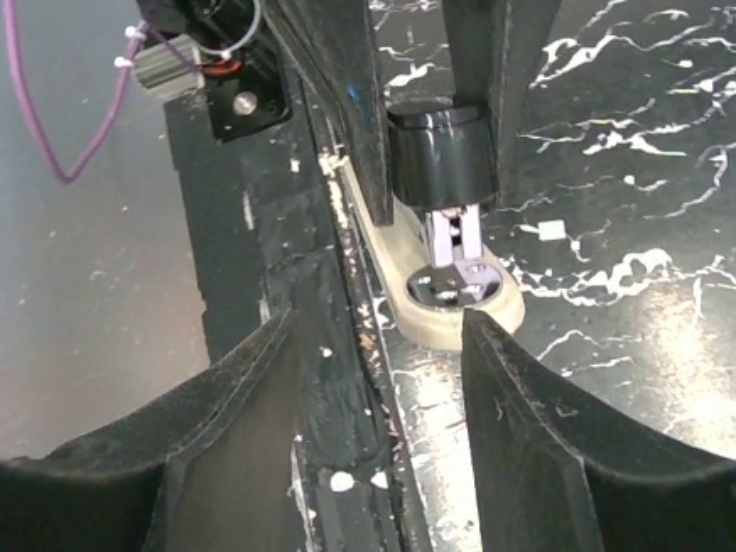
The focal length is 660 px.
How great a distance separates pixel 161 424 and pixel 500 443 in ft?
0.165

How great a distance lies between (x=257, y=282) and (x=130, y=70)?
9.32 inches

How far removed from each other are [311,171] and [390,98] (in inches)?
3.30

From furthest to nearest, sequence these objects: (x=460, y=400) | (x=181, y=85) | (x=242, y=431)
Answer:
(x=181, y=85) > (x=460, y=400) > (x=242, y=431)

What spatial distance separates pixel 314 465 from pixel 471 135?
369 millimetres

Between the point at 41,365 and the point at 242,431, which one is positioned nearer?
the point at 242,431

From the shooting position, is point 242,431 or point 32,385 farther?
point 32,385

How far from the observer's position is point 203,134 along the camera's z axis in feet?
1.816

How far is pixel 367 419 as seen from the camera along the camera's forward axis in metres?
0.479

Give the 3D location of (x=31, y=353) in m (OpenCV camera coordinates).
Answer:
(-0.289, 0.066, 0.578)

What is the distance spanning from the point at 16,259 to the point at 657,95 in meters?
0.549

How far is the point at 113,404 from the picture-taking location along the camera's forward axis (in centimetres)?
54.4

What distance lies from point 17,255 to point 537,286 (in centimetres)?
45.5

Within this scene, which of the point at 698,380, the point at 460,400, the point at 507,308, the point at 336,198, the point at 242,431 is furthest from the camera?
the point at 336,198

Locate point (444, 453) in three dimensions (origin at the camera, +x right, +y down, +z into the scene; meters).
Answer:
(0.052, 0.119, 0.454)

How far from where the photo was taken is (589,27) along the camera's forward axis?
0.464 meters

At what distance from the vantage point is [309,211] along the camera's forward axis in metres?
0.515

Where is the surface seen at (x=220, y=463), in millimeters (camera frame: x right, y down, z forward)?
(-18, 22, 81)

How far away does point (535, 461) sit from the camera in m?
0.078

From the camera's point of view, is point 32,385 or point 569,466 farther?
point 32,385

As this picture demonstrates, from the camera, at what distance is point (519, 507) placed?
0.089 metres

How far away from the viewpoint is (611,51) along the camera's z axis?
17.99 inches

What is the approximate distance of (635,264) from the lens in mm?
433
